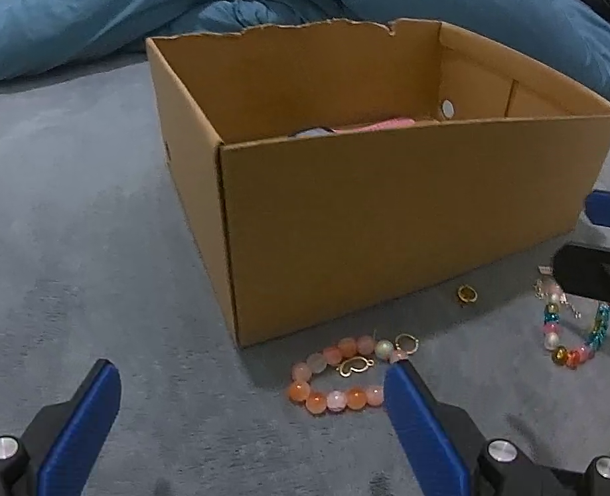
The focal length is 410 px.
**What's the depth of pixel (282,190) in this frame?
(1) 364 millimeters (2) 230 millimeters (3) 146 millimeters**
(3)

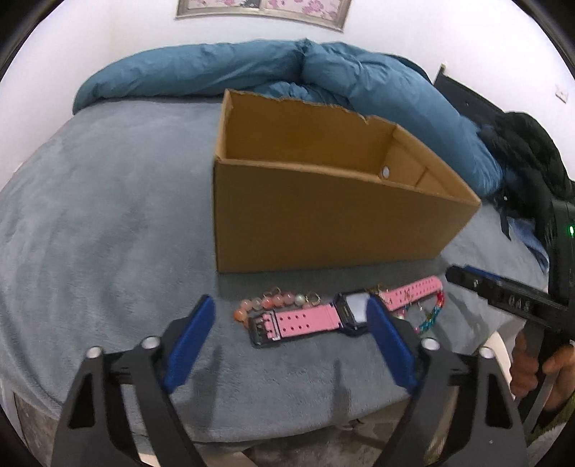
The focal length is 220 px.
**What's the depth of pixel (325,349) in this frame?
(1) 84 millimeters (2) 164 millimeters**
(2)

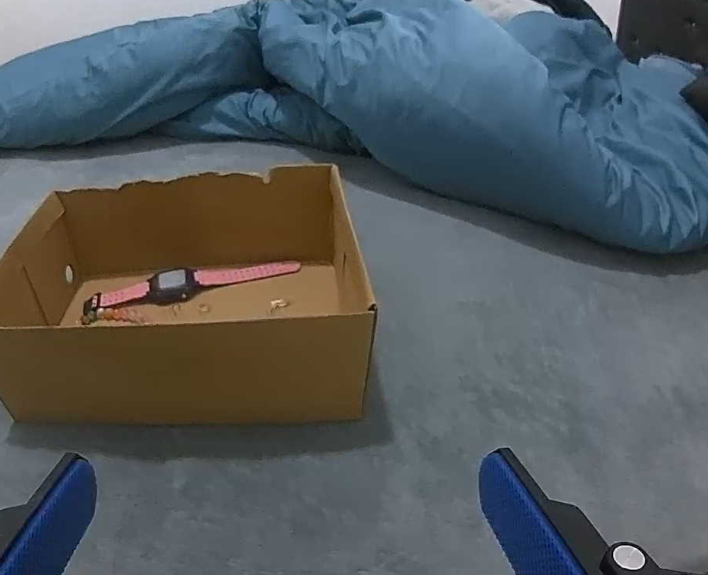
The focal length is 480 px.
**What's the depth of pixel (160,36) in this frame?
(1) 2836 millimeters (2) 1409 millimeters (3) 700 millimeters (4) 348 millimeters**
(3)

